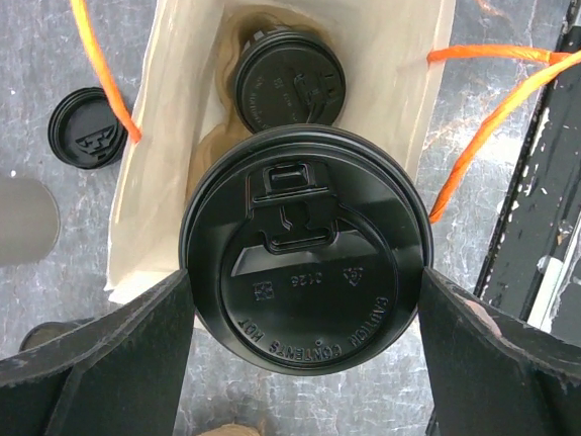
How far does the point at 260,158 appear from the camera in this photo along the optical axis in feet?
0.44

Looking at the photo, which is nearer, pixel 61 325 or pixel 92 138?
pixel 61 325

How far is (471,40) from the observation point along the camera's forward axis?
0.41 m

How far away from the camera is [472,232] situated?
0.42 metres

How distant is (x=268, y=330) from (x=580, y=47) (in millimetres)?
416

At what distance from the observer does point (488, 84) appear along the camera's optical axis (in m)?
0.41

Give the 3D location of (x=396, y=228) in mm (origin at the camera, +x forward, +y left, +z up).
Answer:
(139, -34, -3)

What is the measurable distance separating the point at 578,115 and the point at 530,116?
41 mm

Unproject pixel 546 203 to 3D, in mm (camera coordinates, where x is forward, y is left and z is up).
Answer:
(400, -243, 13)

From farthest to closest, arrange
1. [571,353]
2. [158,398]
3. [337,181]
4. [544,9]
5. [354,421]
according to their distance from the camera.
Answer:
[354,421], [544,9], [337,181], [158,398], [571,353]

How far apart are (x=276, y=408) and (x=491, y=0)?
46.9cm

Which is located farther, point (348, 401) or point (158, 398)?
point (348, 401)

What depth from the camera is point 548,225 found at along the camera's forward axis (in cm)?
40.1

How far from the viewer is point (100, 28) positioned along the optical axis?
515 mm

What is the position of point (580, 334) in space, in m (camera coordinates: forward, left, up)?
(0.393, -0.273, -0.109)

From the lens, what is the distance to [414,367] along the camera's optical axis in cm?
43.6

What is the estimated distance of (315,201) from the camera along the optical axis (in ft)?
0.44

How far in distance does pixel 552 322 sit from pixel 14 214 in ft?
1.84

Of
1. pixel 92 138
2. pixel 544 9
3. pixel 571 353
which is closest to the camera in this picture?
pixel 571 353

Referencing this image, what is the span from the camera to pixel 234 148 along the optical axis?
0.14m

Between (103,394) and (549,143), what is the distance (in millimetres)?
435

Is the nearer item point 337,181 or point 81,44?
point 337,181

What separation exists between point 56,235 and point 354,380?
38.8 cm
